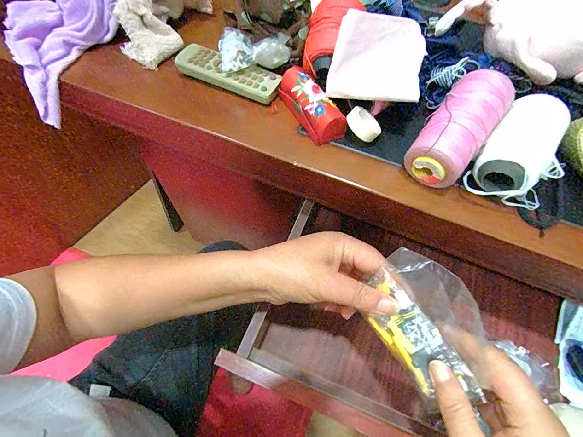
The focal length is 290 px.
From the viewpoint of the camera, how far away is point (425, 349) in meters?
0.233

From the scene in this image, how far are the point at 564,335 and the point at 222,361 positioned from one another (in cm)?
42.8

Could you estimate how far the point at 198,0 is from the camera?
395mm

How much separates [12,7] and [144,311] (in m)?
0.427

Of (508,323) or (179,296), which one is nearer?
(179,296)

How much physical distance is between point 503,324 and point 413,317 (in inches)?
9.79

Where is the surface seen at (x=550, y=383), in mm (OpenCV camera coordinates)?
(300, 191, 338)

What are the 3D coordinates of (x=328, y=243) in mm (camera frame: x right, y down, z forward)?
(33, 22, 260)

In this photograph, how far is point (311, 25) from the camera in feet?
1.001

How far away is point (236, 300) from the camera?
27.6 cm

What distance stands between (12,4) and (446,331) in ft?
2.002

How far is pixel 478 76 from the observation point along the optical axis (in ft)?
0.883

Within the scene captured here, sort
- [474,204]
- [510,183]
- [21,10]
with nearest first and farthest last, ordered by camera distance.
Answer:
[510,183] < [474,204] < [21,10]

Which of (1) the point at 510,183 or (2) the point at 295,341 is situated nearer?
(1) the point at 510,183

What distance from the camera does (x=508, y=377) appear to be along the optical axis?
0.640 ft

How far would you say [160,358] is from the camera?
0.452 m

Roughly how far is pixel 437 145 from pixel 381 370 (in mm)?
281

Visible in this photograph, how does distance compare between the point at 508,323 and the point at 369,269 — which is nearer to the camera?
the point at 369,269

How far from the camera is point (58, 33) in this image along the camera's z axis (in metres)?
0.346

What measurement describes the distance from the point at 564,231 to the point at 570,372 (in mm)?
234

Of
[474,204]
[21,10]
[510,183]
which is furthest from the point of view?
[21,10]

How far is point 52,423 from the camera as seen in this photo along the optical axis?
220 mm

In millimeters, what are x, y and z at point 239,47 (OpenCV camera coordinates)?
(-55, -182, 310)
